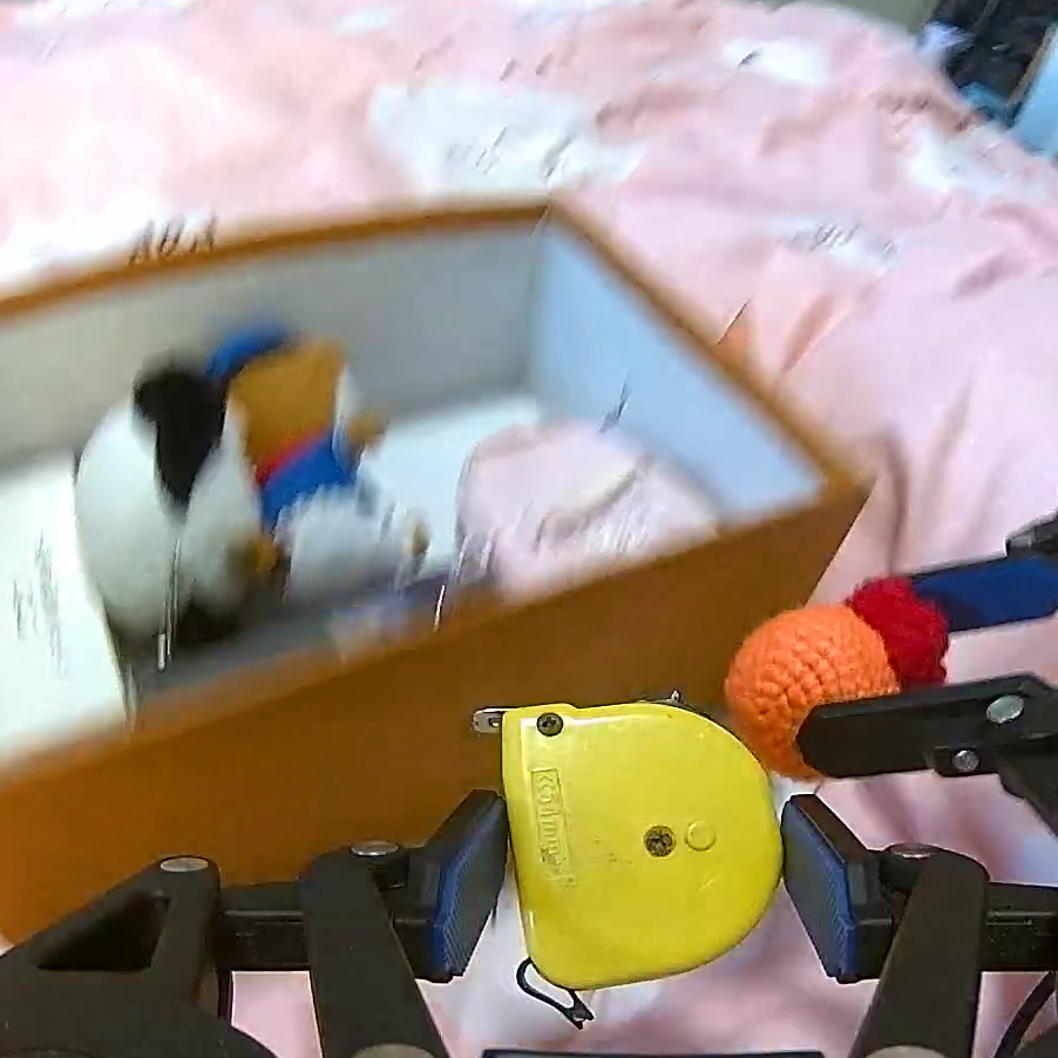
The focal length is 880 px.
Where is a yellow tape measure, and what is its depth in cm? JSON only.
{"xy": [645, 828], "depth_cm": 13.3}
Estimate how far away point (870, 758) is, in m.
0.182
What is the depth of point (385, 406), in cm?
40.3
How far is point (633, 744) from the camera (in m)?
0.137
